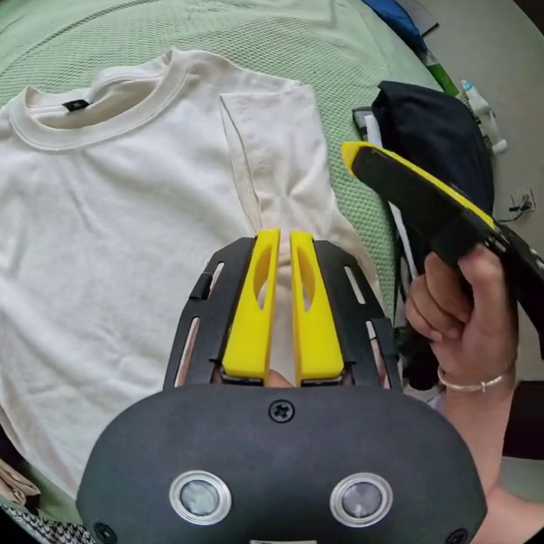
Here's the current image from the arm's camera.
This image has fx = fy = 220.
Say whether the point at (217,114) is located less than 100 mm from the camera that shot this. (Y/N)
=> N
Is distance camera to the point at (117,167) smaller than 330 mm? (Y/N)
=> Y
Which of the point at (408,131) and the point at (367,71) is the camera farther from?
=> point at (367,71)
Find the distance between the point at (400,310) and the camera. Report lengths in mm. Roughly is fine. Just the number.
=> 305
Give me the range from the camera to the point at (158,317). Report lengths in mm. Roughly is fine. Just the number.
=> 195
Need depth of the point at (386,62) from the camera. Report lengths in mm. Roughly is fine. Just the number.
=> 398
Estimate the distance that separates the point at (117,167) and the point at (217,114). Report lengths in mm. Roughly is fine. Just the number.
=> 136
